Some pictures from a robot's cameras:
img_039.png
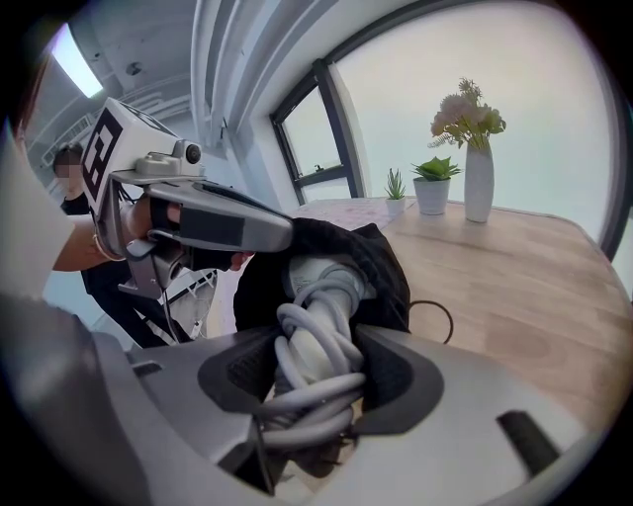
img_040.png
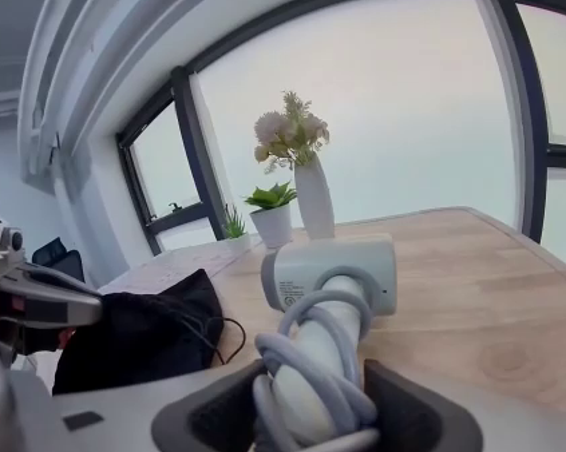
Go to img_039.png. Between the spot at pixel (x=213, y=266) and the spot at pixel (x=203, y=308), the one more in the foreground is the spot at pixel (x=213, y=266).
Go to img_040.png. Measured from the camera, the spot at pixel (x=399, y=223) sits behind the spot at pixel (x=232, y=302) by 14 cm.
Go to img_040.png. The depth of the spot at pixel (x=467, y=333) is 11 cm.
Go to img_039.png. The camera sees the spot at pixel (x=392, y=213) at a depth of 45 cm.
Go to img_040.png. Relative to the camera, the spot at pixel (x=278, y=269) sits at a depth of 15 cm.
